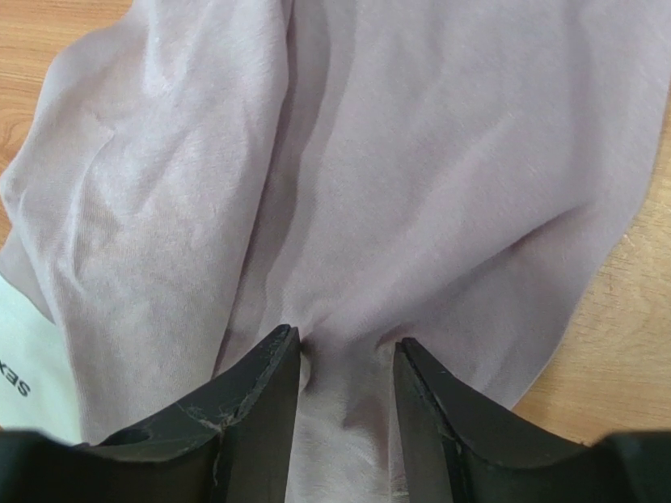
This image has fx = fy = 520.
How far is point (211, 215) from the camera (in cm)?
15.4
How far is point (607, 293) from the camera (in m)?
0.131
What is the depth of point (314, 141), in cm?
14.7
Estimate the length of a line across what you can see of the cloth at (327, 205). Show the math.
Actual size ≈ 17.8 cm
Opposite edges: (56, 57), (562, 334)
Size in the image = sqrt((562 - 56)^2 + (334 - 57)^2) = 577 px
